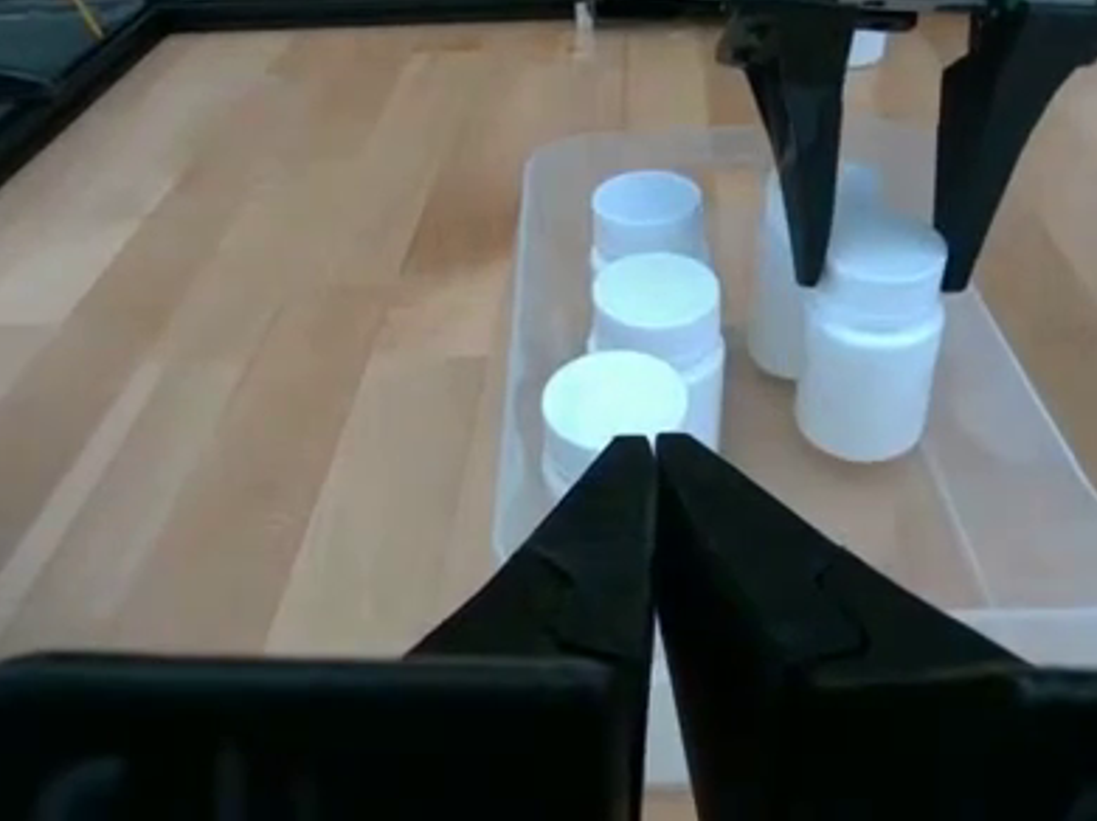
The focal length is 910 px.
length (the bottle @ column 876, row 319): 3 inches
